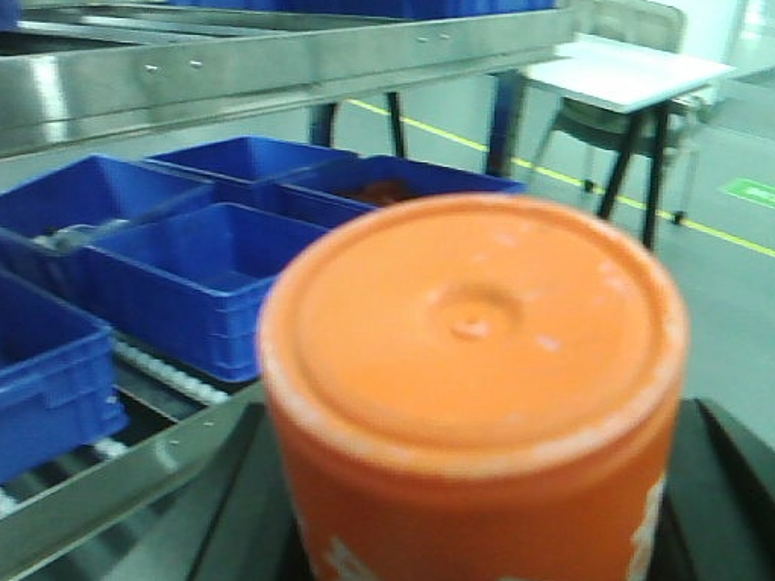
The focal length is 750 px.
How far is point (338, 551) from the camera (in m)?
0.08
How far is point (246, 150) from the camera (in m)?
2.09
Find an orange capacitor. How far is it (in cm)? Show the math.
Position in the image: (470, 348)
Opposite edges: (270, 414), (675, 414)
Size in pixels = 675 − 270 = 405 px
Actual size ≈ 4.2 cm
Distance = focal length × actual size ÷ size in pixels = 750 × 4.2 ÷ 405 = 7.8 cm
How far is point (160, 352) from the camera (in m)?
1.34
